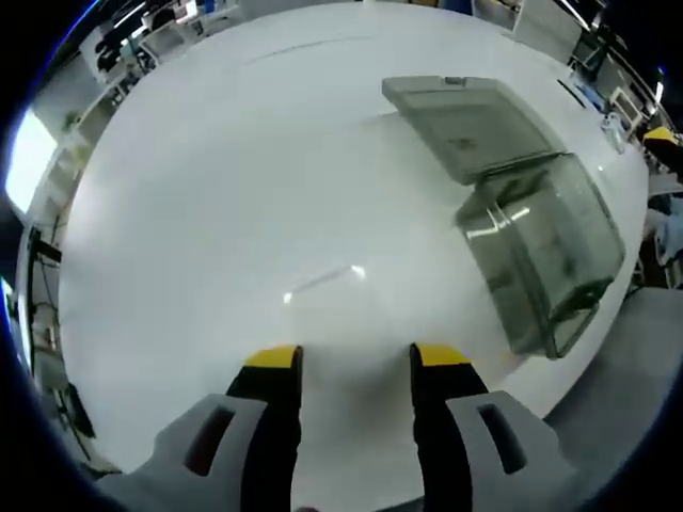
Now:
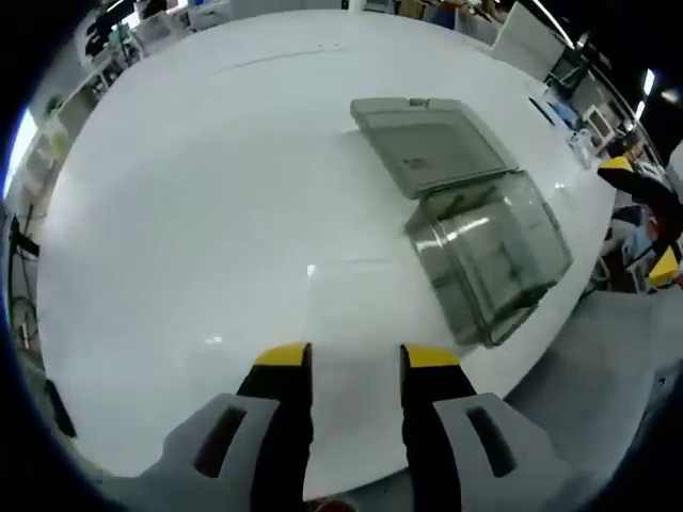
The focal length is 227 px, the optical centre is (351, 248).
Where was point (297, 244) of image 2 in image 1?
[335, 241]
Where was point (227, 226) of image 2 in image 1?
[255, 223]
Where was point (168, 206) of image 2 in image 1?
[190, 205]
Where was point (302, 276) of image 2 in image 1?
[342, 278]
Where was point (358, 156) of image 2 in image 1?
[397, 140]
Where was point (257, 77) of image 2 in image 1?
[279, 69]
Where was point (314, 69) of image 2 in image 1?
[338, 57]
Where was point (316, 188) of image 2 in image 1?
[354, 176]
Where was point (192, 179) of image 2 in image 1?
[215, 176]
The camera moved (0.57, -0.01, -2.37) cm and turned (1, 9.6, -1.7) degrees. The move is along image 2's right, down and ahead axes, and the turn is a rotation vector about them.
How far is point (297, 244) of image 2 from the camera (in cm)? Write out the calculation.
Same point in image 1: (335, 241)
Lens distortion: small
Without the rotation = (335, 241) rotated by (-1, -9.6, 1.7) degrees = (296, 244)
Disparity in x = 296 - 297 = -1 px, too small to triangulate
Estimated depth ≈ 17.1 cm
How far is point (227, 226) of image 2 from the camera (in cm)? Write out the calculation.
Same point in image 1: (255, 223)
Lens distortion: too large to triangulate
Estimated depth ≈ 16.7 cm
